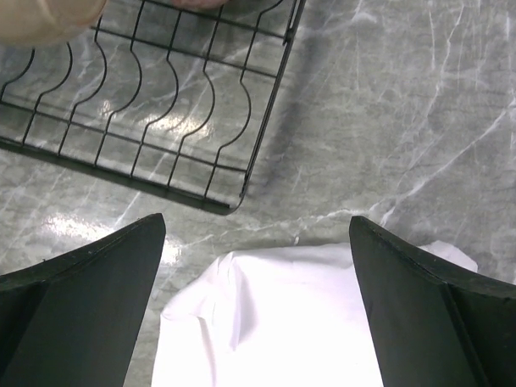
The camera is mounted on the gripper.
(1) The white cloth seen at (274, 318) — depth? Reply in plain English.
Solution: 319 mm, roughly.
(2) Is the white cloth further left than the gripper is? Write 1 for yes and 0 for no.
Solution: 0
